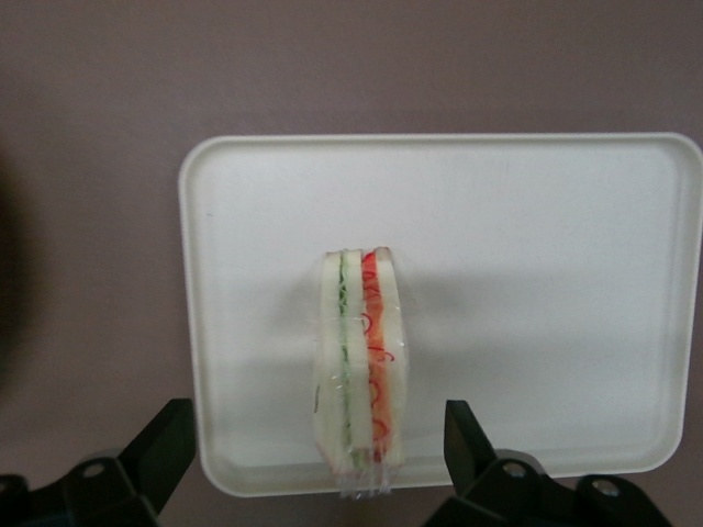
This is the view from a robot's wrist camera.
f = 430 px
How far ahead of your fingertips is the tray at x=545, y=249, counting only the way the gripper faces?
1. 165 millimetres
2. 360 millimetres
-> 1.
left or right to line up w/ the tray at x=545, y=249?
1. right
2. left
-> 1.
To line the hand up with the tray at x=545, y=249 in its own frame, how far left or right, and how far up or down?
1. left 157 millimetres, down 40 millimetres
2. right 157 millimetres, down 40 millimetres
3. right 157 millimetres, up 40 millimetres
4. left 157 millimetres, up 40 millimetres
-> 3.
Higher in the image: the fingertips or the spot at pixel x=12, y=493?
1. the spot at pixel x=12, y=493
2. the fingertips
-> 2.
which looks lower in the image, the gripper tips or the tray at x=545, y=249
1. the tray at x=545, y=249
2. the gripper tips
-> 2.
